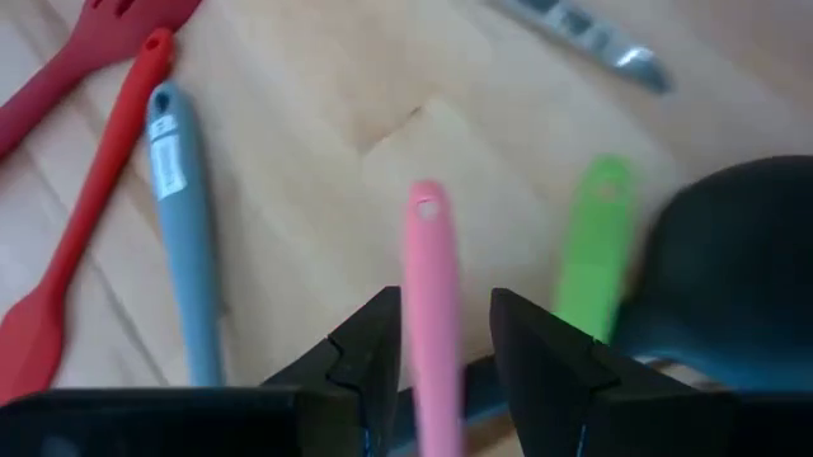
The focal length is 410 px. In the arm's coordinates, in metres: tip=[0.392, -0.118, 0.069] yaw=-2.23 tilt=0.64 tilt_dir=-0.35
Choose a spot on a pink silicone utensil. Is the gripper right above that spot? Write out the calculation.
Pink silicone utensil: pixel (436, 417)
Spot straight below the gripper: (467, 314)
Offset right in the picture ≈ -0.008 m
Offset up in the picture ≈ -0.033 m
Picture right, in the arm's axes = (cos(yaw), sin(yaw)) = (cos(-2.23), sin(-2.23)) = (-0.612, -0.790)
Picture up, in the arm's axes = (-sin(yaw), cos(yaw)) = (0.790, -0.612)
Move = offset right · picture right + offset up · picture up = -0.008 · (-0.612, -0.790) + (-0.033) · (0.790, -0.612) = (-0.021, 0.027) m
Goal = tip + move = (0.392, -0.118) + (-0.021, 0.027) = (0.371, -0.091) m
Length of the move = √((-0.021)² + 0.027²) = 0.034 m
Lined up (within 0.02 m)? 0.034 ≥ 0.02, so no
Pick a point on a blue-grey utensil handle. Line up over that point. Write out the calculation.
Blue-grey utensil handle: pixel (175, 159)
Spot straight below the gripper: (467, 314)
Offset right in the picture ≈ -0.122 m
Offset up in the picture ≈ 0.068 m
Picture right, in the arm's axes = (cos(yaw), sin(yaw)) = (cos(-2.23), sin(-2.23)) = (-0.612, -0.790)
Picture up, in the arm's axes = (-sin(yaw), cos(yaw)) = (0.790, -0.612)
Move = offset right · picture right + offset up · picture up = -0.122 · (-0.612, -0.790) + 0.068 · (0.790, -0.612) = (0.128, 0.055) m
Goal = tip + move = (0.392, -0.118) + (0.128, 0.055) = (0.520, -0.063) m
Length of the move = √(0.128² + 0.055²) = 0.139 m
Lined up already (within 0.02 m)? 0.139 ≥ 0.02, so no
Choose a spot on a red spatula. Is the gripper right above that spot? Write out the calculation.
Red spatula: pixel (117, 23)
Spot straight below the gripper: (467, 314)
Offset right in the picture ≈ -0.171 m
Offset up in the picture ≈ 0.149 m
Picture right, in the arm's axes = (cos(yaw), sin(yaw)) = (cos(-2.23), sin(-2.23)) = (-0.612, -0.790)
Picture up, in the arm's axes = (-sin(yaw), cos(yaw)) = (0.790, -0.612)
Move = offset right · picture right + offset up · picture up = -0.171 · (-0.612, -0.790) + 0.149 · (0.790, -0.612) = (0.222, 0.044) m
Goal = tip + move = (0.392, -0.118) + (0.222, 0.044) = (0.614, -0.074) m
Length of the move = √(0.222² + 0.044²) = 0.226 m
Lined up (within 0.02 m)? 0.226 ≥ 0.02, so no
